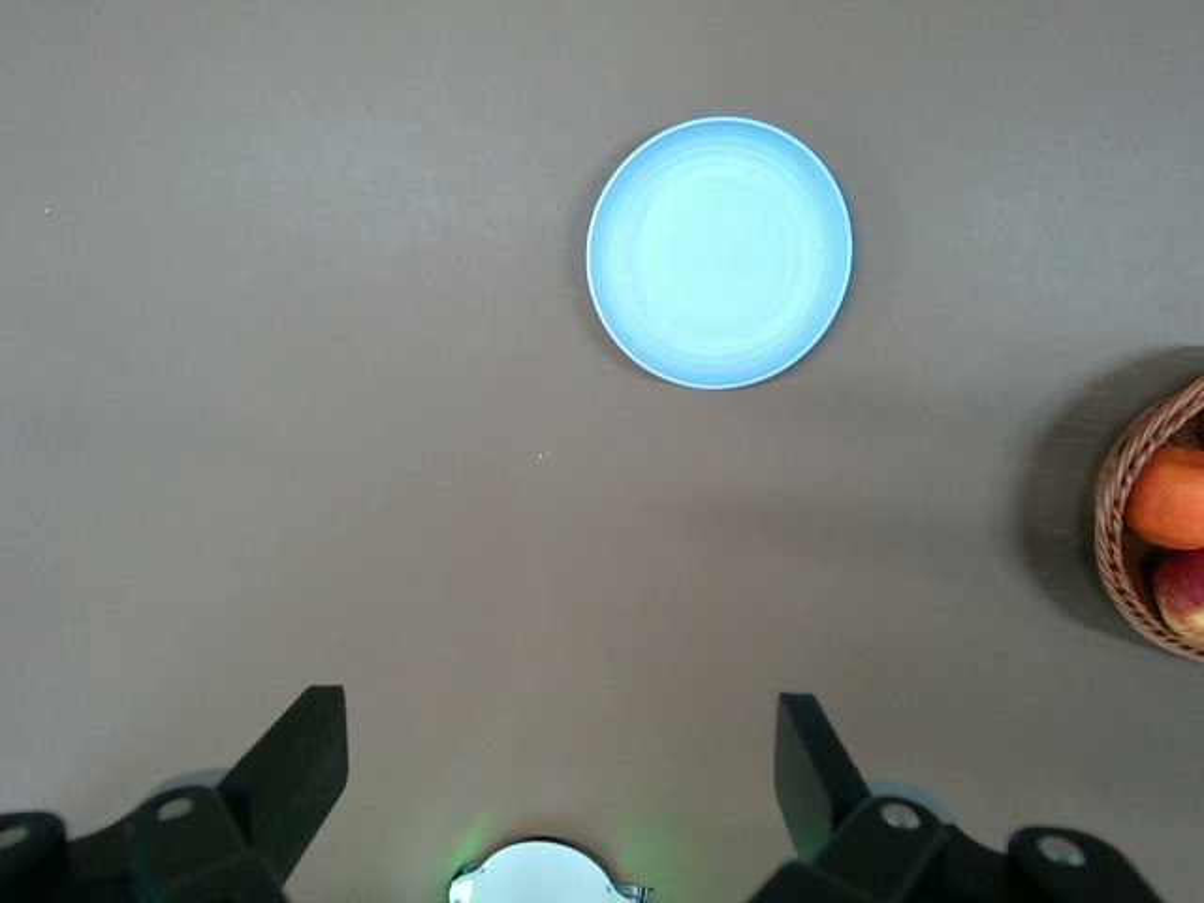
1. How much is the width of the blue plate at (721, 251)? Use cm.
About 20.1 cm.
